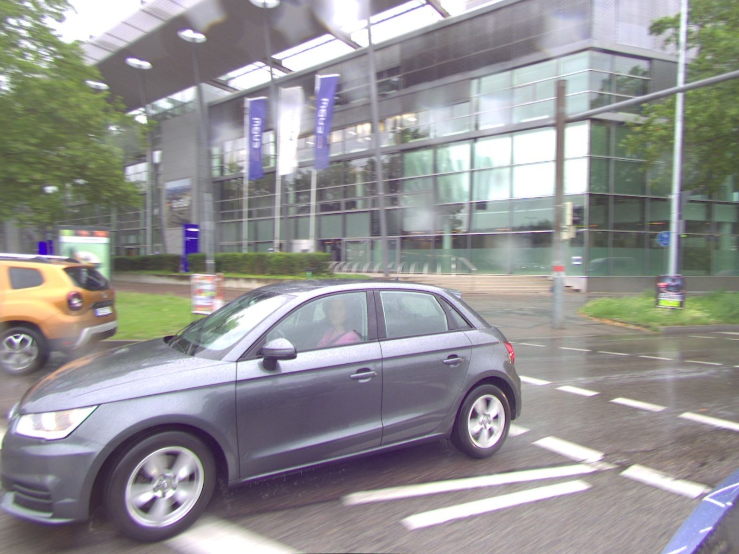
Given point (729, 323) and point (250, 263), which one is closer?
point (729, 323)

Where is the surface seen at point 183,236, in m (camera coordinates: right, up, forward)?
(-11.26, 2.33, 27.18)

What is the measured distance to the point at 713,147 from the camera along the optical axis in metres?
19.7

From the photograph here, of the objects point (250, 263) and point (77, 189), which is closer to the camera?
point (250, 263)

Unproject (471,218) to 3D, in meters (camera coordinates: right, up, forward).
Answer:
(7.89, 4.41, 35.87)

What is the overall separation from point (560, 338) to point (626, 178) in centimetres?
3025

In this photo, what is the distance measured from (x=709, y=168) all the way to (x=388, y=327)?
18.6m

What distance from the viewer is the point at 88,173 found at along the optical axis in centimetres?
2104

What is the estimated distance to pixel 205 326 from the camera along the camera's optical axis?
3754 mm

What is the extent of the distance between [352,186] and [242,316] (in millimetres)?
38625

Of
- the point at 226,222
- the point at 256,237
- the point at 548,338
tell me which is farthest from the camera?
the point at 226,222

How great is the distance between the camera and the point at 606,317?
13.9m

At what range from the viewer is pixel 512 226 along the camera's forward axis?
91.5 ft

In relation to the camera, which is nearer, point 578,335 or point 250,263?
point 578,335

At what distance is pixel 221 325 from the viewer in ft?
13.3

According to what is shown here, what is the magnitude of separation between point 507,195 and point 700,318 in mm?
16229

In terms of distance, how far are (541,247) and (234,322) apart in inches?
1007

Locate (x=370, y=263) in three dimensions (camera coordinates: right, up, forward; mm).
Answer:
(34, 950, 33861)

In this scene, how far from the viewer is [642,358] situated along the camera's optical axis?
326 inches

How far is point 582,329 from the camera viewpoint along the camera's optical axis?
1184cm

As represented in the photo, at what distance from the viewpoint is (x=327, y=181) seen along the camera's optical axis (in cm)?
4330

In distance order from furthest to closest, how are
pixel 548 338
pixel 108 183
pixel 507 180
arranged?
pixel 507 180 > pixel 108 183 > pixel 548 338

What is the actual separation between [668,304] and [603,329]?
3.08 meters
